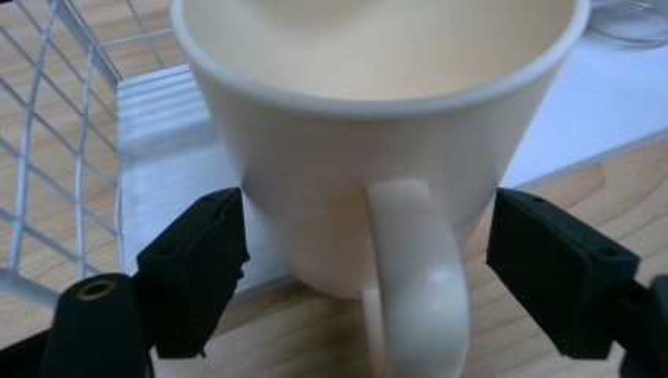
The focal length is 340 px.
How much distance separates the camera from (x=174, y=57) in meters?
0.236

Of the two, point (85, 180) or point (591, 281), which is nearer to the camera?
point (591, 281)

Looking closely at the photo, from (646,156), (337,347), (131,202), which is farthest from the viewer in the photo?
(646,156)

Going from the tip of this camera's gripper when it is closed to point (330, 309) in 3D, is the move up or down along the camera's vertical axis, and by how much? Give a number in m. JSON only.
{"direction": "down", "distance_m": 0.041}

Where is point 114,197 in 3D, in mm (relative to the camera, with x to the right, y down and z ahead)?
(-112, 4, 173)

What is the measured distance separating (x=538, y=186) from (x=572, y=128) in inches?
1.29

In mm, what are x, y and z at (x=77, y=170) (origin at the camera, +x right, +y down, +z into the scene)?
(-100, -7, 133)

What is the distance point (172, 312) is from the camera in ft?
0.208

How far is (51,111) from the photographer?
8.31 inches

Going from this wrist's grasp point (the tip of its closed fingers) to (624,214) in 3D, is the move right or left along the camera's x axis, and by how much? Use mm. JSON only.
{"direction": "right", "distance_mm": 123}

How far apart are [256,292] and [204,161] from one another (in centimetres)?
6.9

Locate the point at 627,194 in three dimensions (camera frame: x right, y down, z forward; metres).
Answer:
(0.139, 0.002, 0.161)

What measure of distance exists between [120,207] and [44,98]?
13.0cm

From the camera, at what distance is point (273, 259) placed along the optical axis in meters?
0.136

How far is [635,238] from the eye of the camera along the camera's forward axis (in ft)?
0.488

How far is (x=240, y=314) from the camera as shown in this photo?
0.138 meters

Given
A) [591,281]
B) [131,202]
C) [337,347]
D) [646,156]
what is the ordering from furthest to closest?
[646,156] > [131,202] > [337,347] > [591,281]

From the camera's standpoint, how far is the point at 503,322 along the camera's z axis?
0.433 ft

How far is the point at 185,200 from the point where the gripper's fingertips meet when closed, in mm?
85

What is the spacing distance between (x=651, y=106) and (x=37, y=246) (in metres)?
0.305

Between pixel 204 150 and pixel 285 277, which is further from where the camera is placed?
pixel 204 150

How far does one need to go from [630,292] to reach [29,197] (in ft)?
0.784

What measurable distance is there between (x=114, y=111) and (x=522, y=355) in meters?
0.247

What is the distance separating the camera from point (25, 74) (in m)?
0.233

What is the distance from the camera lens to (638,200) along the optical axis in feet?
0.522

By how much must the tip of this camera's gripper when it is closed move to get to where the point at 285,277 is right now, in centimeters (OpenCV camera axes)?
(-2.9, 2.8, 2.1)

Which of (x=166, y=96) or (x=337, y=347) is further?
(x=166, y=96)
